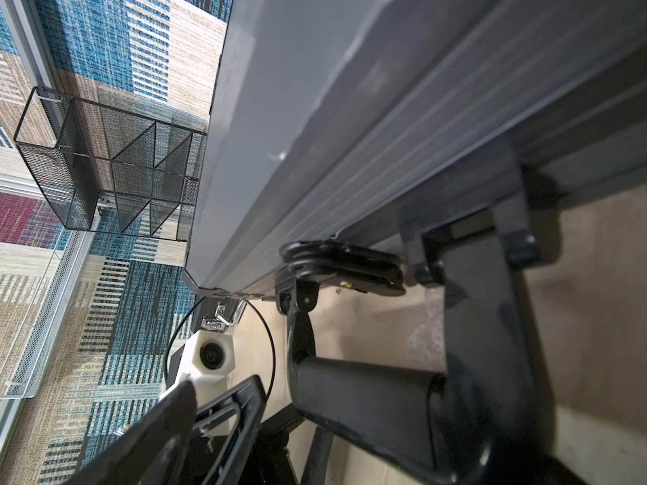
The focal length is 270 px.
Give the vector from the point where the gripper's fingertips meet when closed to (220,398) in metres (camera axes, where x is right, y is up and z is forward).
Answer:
(-0.059, -0.031, 0.058)

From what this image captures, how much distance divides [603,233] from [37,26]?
2.329ft

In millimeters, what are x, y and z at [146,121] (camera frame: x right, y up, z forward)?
(-395, 252, 610)

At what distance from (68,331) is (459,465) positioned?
0.972 meters

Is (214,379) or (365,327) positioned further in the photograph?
(214,379)

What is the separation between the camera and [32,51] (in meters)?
0.445

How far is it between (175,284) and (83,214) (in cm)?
30.0

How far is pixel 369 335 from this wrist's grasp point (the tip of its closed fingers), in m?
0.080

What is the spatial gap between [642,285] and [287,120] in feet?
0.327

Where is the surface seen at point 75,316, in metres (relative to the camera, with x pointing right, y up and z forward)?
(-0.663, -0.184, 0.737)

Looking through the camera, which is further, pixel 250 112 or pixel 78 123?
pixel 78 123

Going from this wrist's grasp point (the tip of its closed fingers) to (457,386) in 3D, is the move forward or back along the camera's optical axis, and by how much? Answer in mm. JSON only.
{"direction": "back", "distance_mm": 26}

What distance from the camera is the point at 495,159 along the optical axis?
6.2 centimetres

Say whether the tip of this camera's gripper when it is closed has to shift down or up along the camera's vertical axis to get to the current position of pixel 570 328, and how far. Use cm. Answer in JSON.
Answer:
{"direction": "up", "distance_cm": 2.5}

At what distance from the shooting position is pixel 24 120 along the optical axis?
472 mm

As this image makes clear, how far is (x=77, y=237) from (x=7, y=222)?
0.155 meters

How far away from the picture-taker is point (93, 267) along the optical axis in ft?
2.604

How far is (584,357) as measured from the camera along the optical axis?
0.079 meters

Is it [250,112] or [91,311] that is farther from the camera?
[91,311]

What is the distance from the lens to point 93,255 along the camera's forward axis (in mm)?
803

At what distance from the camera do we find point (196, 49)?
1.615 feet

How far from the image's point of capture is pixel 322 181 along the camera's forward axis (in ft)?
0.247

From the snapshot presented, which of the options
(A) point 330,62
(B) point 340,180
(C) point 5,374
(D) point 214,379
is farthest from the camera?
(C) point 5,374

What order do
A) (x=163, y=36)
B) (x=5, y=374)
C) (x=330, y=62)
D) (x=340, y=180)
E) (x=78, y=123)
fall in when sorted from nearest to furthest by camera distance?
(x=330, y=62) → (x=340, y=180) → (x=163, y=36) → (x=78, y=123) → (x=5, y=374)

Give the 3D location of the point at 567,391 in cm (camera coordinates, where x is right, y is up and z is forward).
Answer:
(7.3, -4.1, 8.1)

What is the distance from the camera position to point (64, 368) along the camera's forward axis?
2.271 ft

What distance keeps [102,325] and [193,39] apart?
720mm
